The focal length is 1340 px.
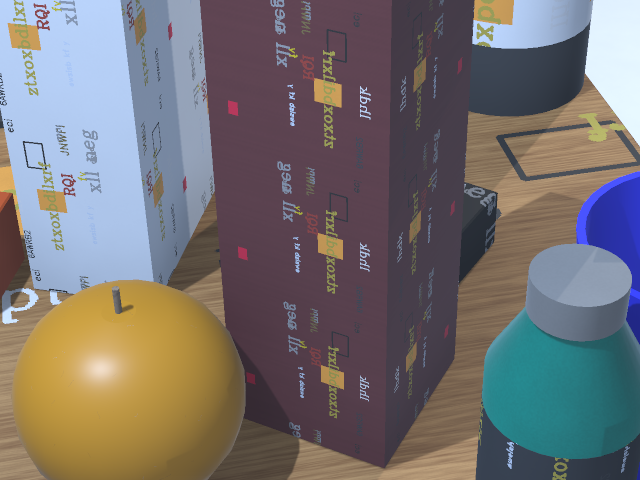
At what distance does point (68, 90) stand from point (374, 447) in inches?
7.14

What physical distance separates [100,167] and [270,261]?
4.29 inches

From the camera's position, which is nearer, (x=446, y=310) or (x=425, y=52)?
(x=425, y=52)

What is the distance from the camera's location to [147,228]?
55.6 cm

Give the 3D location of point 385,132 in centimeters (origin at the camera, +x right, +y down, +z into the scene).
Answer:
(2.0, -3.3, 41.3)

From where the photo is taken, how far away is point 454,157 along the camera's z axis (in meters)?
0.478

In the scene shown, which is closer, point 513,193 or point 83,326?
point 83,326

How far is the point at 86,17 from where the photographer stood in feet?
1.645

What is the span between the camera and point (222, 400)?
18.11 inches

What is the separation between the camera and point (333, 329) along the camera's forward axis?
18.61 inches

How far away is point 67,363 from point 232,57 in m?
0.116

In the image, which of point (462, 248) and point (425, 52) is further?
point (462, 248)

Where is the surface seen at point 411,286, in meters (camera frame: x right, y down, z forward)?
(0.032, 0.016, 0.473)

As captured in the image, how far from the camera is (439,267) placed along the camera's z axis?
49.7 cm

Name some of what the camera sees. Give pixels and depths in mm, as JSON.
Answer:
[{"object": "bottle", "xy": [564, 376], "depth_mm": 395}]

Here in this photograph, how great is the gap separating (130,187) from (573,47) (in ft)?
0.869

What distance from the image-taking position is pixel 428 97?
436mm

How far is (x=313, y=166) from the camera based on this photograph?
435 mm
